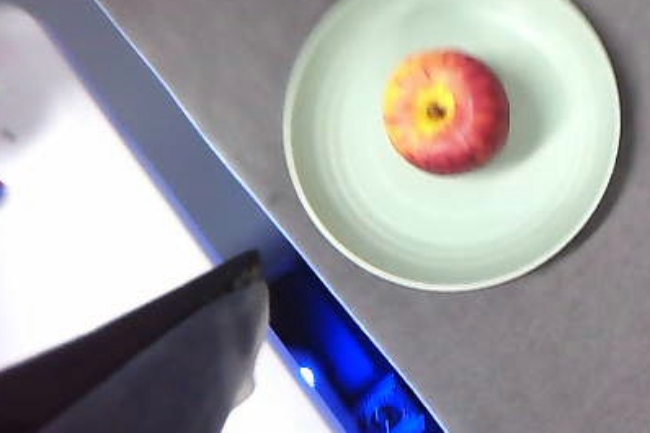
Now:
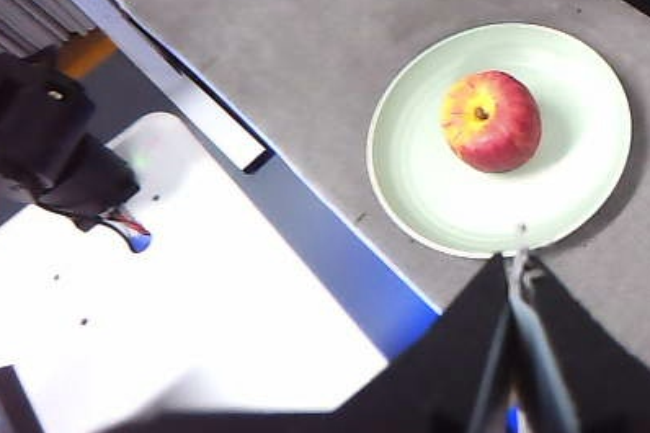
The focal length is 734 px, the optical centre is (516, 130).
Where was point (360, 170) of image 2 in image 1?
[274, 135]
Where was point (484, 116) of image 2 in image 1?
[439, 115]
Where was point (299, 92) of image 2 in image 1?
[195, 8]
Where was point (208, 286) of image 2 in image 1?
[76, 265]
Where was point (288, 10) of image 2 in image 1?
out of view
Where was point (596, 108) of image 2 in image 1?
[579, 97]
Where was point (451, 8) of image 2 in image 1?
out of view
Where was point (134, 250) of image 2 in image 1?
out of view
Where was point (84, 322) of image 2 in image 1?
out of view
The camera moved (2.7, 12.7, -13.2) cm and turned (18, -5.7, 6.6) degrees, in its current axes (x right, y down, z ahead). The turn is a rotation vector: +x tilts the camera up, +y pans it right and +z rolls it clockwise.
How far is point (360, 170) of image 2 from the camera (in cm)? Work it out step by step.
Same point in image 1: (274, 135)
Lens distortion: small
With the camera's turn undone = (274, 135) rotated by (-18, 5.7, -6.6) degrees = (357, 395)
Disparity in y = 395 - 170 = 225 px
Pixels from centre = 395 - 130 = 265 px
Depth = (focal length * move down - pixels from centre * move ahead) / disparity = (734 * 12.7 - 265 * (-13.2)) / 225 = (9321.8 - (-3498)) / 225 = 12819.8 / 225 = 57.0 cm
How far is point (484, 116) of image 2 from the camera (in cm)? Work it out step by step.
Same point in image 1: (439, 115)
Lens distortion: small
With the camera's turn undone = (439, 115) rotated by (-18, 5.7, -6.6) degrees = (523, 356)
Disparity in y = 356 - 116 = 240 px
Pixels from centre = 356 - 130 = 226 px
Depth = (focal length * move down - pixels from centre * move ahead) / disparity = (734 * 12.7 - 226 * (-13.2)) / 240 = (9321.8 - (-2983.2)) / 240 = 12305 / 240 = 51.3 cm
